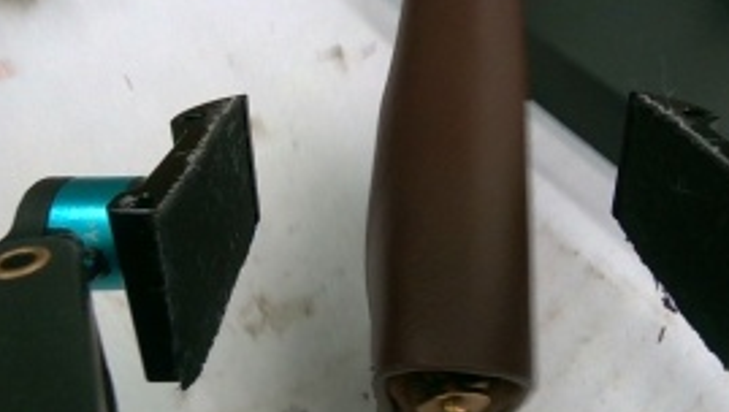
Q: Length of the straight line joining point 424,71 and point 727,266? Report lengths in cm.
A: approximately 7.0 cm
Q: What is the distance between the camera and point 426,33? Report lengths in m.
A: approximately 0.131 m
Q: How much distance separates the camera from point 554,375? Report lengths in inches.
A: approximately 6.6 in
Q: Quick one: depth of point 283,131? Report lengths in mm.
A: approximately 222 mm
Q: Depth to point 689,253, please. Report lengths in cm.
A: approximately 8.8 cm
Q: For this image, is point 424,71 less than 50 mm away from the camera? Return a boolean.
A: false
